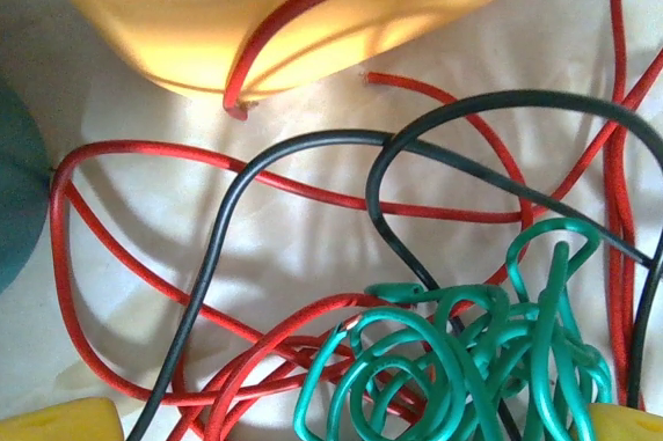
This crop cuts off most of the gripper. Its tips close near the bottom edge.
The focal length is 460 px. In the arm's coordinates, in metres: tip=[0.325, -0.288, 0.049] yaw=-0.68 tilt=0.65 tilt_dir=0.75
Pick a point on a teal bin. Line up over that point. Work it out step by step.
Teal bin: pixel (14, 161)
Spot straight below the gripper: (342, 418)
Error right in the picture: about -0.075 m
Error up in the picture: about 0.056 m
Picture right, in the arm's axes = (cos(yaw), sin(yaw)) = (cos(-0.68), sin(-0.68)) = (0.778, -0.629)
Picture up, in the arm's axes = (-sin(yaw), cos(yaw)) = (0.629, 0.778)
Move = error right * picture right + error up * picture up = -0.075 * (0.778, -0.629) + 0.056 * (0.629, 0.778) = (-0.023, 0.091) m
Target = tip + move = (0.325, -0.288) + (-0.023, 0.091) = (0.302, -0.197) m
Length of the move = sqrt((-0.023)^2 + 0.091^2) = 0.094 m
Lined up before moving (within 0.02 m)? 0.094 >= 0.02, so no
